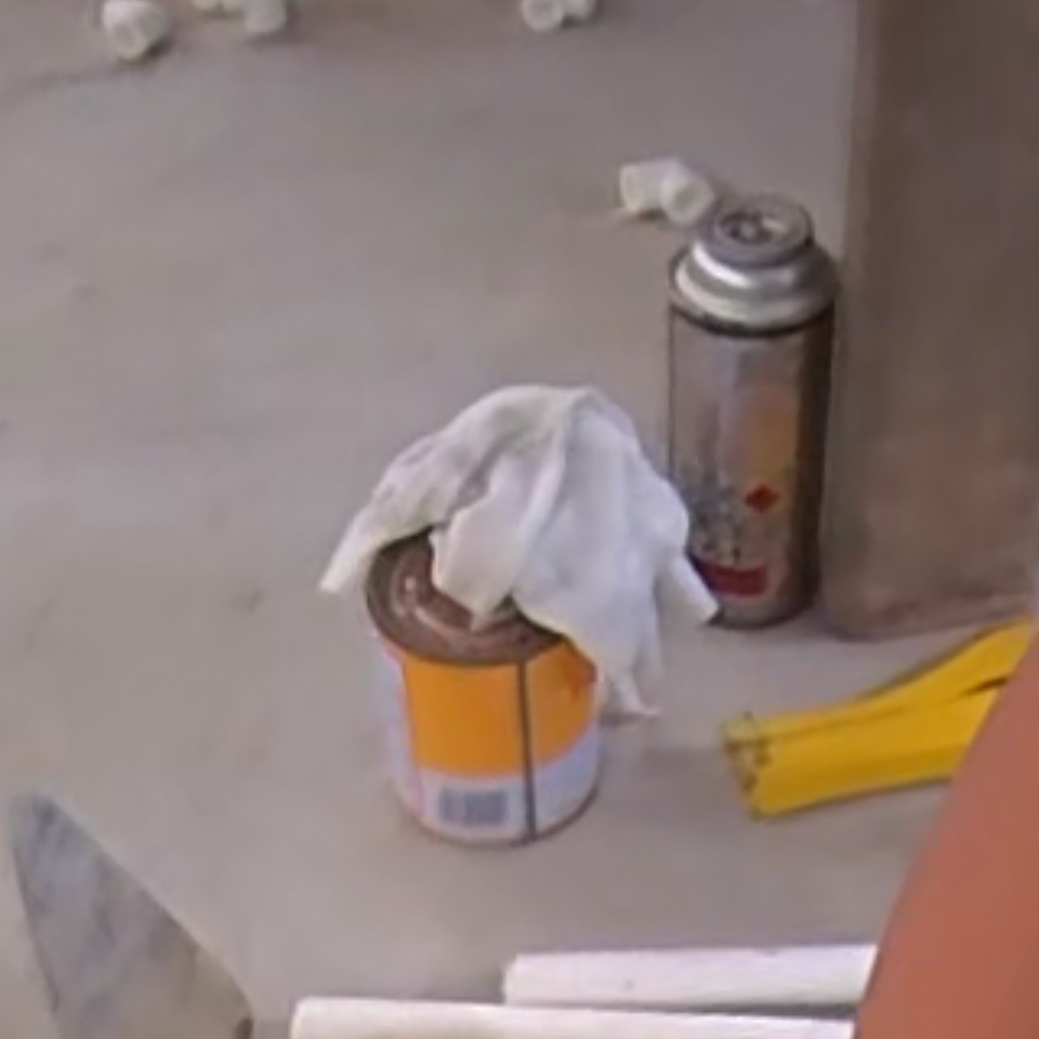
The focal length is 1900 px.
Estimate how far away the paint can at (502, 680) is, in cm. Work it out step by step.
Edges: (425, 533), (425, 831)
Actual span ≈ 11.2 cm
Span in pixels = 831 - 533 = 298 px
Distance from the camera = focal length × actual span / span in pixels = 1900 × 11.2 / 298 = 71.4 cm
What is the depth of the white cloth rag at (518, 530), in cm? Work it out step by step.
Edges: (380, 475), (717, 610)
Actual span ≈ 13.0 cm
Span in pixels = √((717 - 380)² + (610 - 475)²) = 363 px
Distance from the camera = focal length × actual span / span in pixels = 1900 × 13.0 / 363 = 68.0 cm
